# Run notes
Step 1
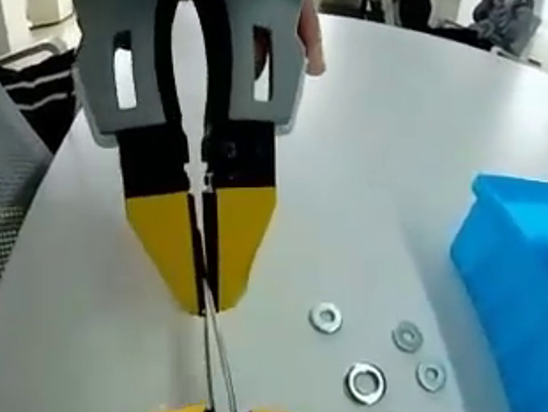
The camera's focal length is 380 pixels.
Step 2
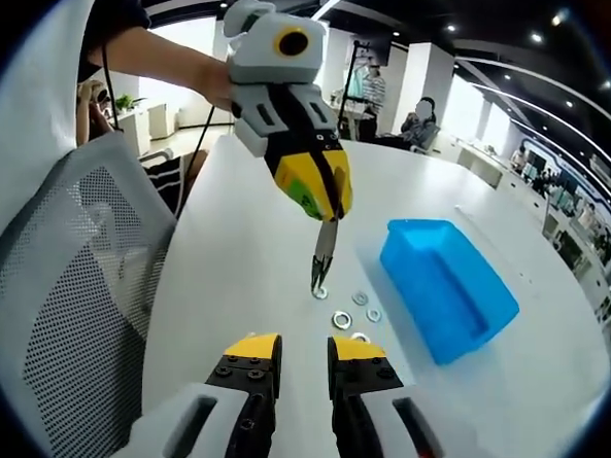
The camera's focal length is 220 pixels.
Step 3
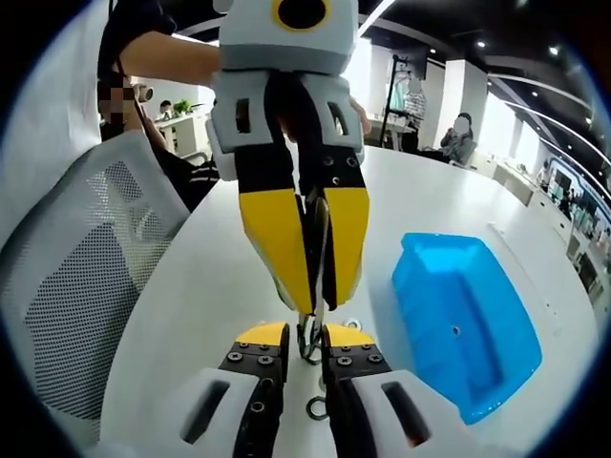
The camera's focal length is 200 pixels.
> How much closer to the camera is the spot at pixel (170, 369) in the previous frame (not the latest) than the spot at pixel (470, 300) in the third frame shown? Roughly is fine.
0.04 m
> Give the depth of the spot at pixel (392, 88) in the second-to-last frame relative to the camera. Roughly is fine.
3.39 m
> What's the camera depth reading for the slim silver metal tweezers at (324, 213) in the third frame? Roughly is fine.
0.08 m
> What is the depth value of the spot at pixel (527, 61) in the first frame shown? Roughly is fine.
2.70 m
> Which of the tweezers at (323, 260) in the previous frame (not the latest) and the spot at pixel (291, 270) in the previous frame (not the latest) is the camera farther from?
The spot at pixel (291, 270) in the previous frame (not the latest)
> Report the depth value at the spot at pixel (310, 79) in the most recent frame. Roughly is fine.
0.09 m
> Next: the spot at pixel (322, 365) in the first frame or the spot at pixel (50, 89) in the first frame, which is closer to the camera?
The spot at pixel (322, 365) in the first frame
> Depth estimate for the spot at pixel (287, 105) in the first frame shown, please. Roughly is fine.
0.12 m
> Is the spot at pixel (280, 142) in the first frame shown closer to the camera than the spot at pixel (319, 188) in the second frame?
No
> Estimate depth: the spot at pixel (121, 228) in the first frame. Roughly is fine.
0.19 m
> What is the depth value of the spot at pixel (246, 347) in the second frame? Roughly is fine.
0.09 m
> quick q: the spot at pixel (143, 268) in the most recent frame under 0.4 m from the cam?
Yes
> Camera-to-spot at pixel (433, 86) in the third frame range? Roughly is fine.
2.63 m
